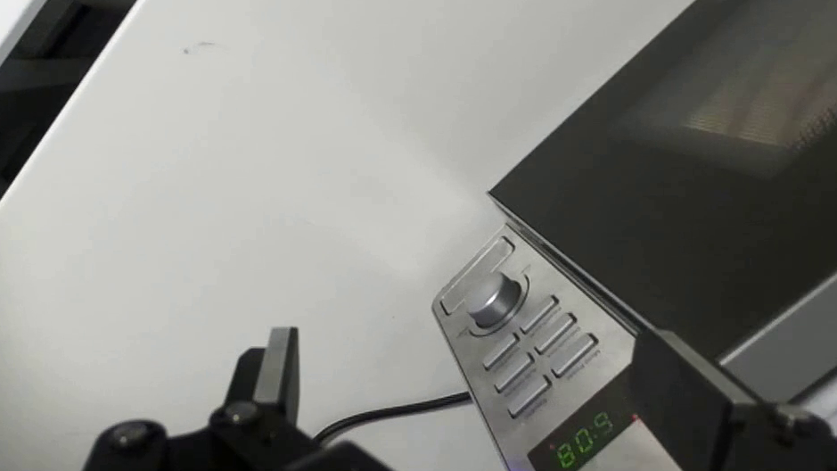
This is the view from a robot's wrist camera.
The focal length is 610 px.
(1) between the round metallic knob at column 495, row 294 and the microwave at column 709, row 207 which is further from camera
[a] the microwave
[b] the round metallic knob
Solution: b
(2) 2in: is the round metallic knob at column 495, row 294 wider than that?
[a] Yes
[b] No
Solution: b
